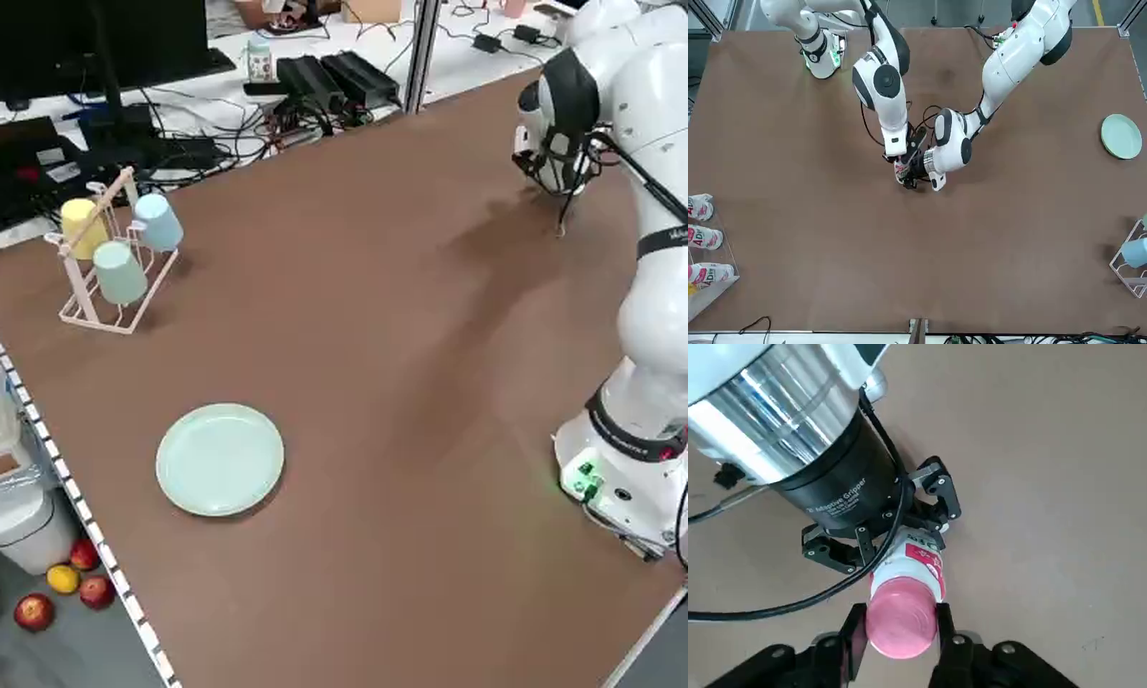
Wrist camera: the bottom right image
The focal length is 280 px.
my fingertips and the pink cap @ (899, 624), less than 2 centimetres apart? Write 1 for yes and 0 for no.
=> 1
